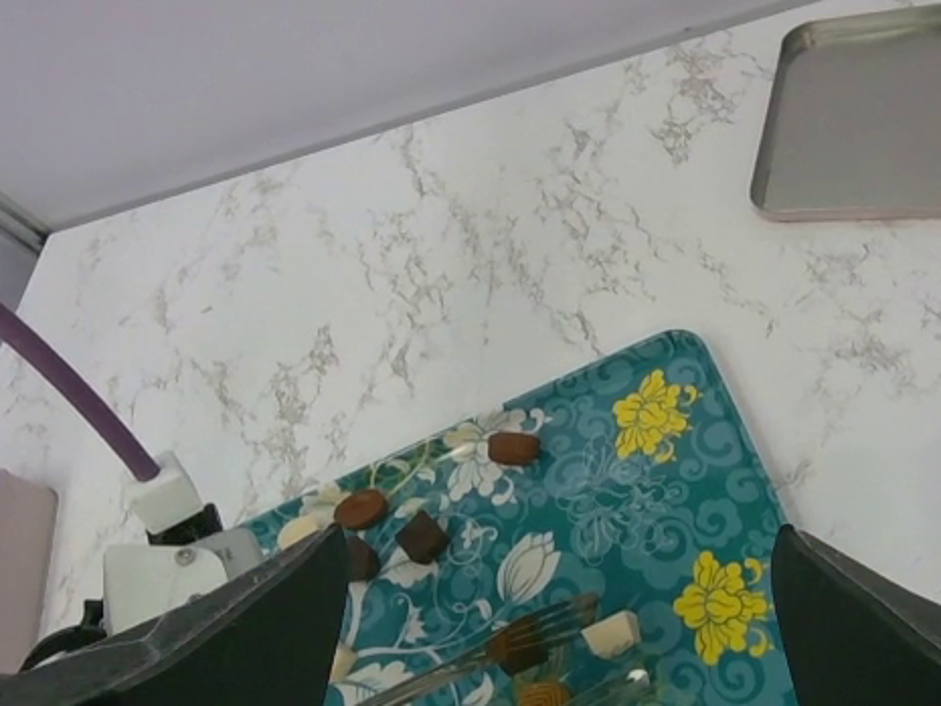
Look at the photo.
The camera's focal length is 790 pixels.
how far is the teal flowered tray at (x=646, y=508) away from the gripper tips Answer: About 12.9 inches
